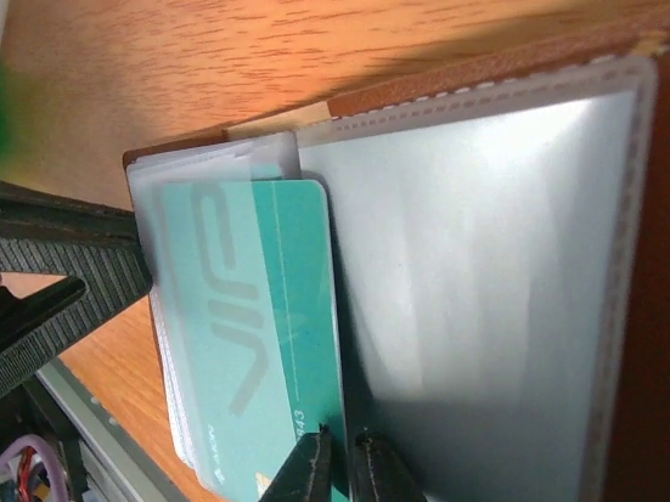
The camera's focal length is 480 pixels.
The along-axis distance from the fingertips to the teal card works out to 1.7 cm.
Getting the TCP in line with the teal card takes 2.0 cm left and 3.3 cm up.
